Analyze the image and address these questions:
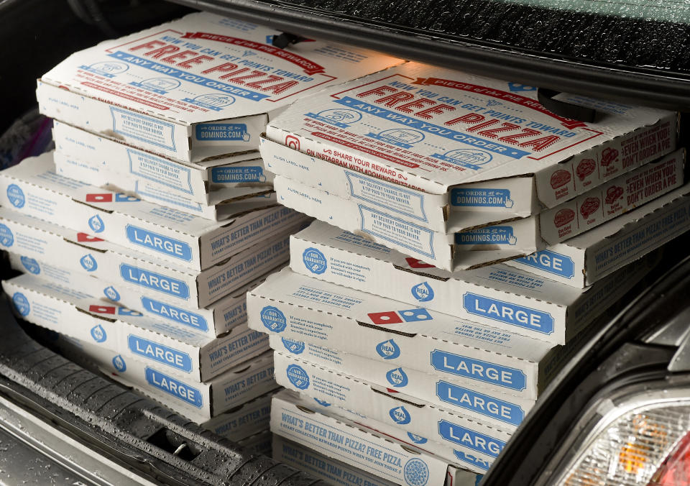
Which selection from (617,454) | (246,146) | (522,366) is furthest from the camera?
(246,146)

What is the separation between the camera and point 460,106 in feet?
4.75

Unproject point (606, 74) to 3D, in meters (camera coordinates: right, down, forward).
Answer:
(0.31, -0.20, 1.06)

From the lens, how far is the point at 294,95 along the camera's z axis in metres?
1.55

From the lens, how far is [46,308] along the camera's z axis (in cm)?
183

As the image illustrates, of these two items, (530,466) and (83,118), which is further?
(83,118)

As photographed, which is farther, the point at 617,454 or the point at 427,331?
the point at 427,331

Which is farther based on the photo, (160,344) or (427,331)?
(160,344)

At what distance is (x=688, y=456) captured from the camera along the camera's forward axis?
85 centimetres

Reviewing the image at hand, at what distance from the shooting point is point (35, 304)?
185 centimetres

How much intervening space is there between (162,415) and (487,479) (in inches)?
26.9

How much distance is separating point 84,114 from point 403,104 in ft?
1.98

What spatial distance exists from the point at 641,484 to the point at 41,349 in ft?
3.95

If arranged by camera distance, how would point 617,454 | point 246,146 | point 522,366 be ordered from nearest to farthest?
point 617,454, point 522,366, point 246,146

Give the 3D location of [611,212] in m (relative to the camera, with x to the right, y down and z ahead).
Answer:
(0.40, -0.05, 1.33)

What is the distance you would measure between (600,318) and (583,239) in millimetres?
177

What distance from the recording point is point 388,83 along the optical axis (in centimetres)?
156

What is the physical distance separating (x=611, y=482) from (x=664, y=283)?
227mm

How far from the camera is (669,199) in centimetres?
139

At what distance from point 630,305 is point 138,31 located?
52.8 inches

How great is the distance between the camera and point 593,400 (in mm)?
932

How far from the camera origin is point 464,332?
1367 mm

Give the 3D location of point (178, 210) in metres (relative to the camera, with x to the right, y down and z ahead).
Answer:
(-0.30, -0.06, 1.63)
